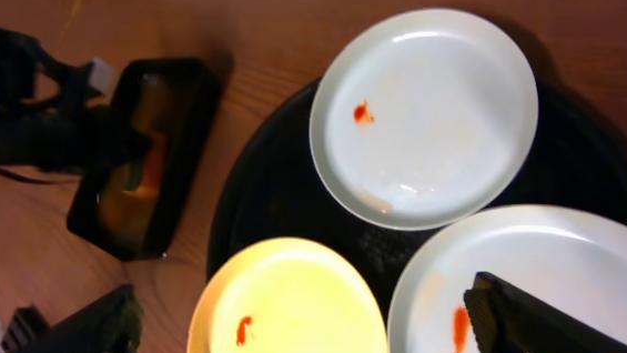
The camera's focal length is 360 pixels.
* **pixel (134,243) camera range:** 0.470 metres.
* **3D dist pixel (134,243) to pixel (319,323):** 0.293 metres.
* **greater camera distance (pixel (344,322), pixel (178,123)):** Pixel (178,123).
* **which farther pixel (319,323) vs pixel (228,21):** Pixel (228,21).
* **more distant: pixel (49,339) or the yellow plate @ (289,312):** The yellow plate @ (289,312).
* **pixel (296,304) depth from viewpoint:** 0.328 metres.
* **line length pixel (344,322) to the yellow plate @ (289,312):** 0.055 metres.
